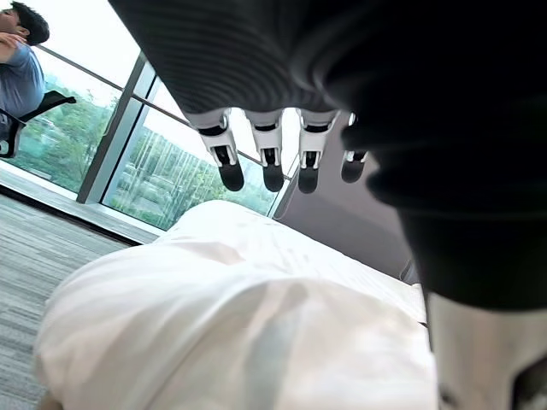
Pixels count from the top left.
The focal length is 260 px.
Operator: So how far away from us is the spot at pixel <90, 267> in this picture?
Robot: 20.2 cm from the camera.
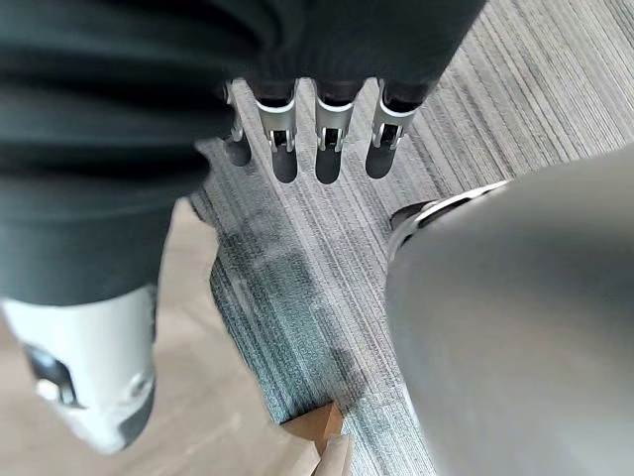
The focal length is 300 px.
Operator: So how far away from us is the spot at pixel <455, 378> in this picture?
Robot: 11.7 cm from the camera.
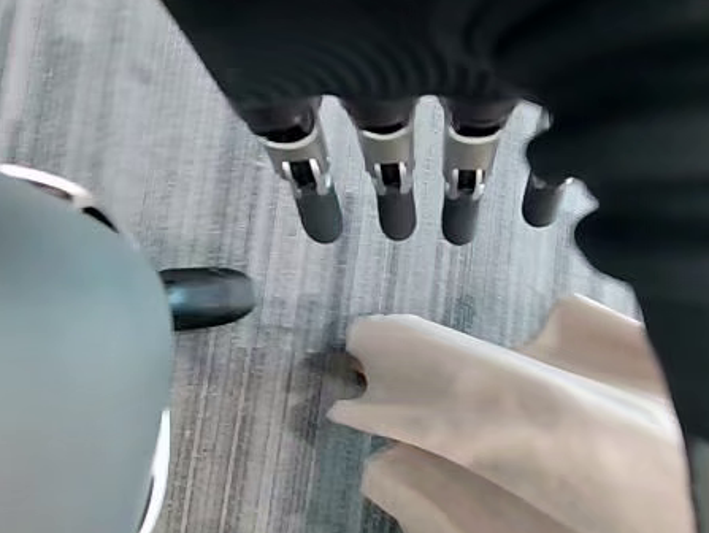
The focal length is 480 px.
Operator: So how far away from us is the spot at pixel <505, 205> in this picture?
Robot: 62.6 cm from the camera.
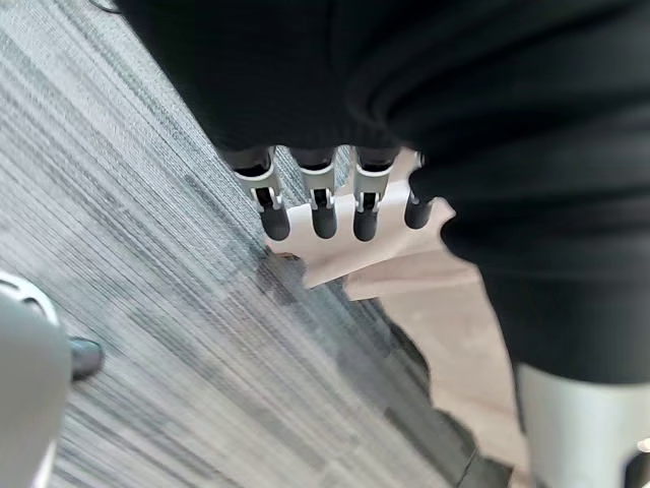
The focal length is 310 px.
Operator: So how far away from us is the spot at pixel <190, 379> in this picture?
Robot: 54.1 cm from the camera.
